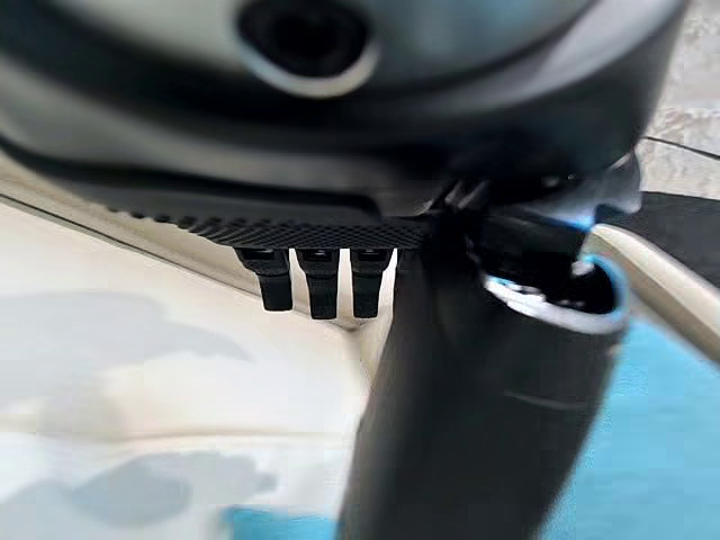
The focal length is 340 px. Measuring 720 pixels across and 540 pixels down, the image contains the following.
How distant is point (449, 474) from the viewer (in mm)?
69

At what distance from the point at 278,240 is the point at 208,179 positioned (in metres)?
0.026

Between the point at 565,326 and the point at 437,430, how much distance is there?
0.031m

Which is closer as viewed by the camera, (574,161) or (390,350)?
(574,161)

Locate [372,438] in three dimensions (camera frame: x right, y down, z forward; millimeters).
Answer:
(-1, 37, 82)

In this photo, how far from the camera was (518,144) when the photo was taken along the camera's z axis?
2.09 inches

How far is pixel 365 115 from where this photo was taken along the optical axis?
0.049 meters

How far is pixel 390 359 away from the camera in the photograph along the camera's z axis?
79 millimetres

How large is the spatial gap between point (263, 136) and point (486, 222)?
3.9cm

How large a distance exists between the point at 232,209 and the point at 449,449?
62 millimetres

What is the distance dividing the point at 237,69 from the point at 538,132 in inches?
1.70

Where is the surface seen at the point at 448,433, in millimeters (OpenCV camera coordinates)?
(14, 29, 66)

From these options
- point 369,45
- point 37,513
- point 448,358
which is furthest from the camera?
point 37,513

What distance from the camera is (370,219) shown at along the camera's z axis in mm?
67

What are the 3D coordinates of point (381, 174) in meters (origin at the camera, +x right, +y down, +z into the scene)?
(0.001, -0.018, 0.057)

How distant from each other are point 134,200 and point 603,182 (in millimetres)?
83

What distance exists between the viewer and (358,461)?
0.289ft

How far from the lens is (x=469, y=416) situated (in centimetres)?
6.3

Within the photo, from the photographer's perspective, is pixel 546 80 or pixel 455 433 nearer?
pixel 546 80

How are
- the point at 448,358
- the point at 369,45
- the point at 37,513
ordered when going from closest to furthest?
the point at 369,45, the point at 448,358, the point at 37,513

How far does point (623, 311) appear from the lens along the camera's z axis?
2.34 inches

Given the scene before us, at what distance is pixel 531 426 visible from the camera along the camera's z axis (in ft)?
0.199
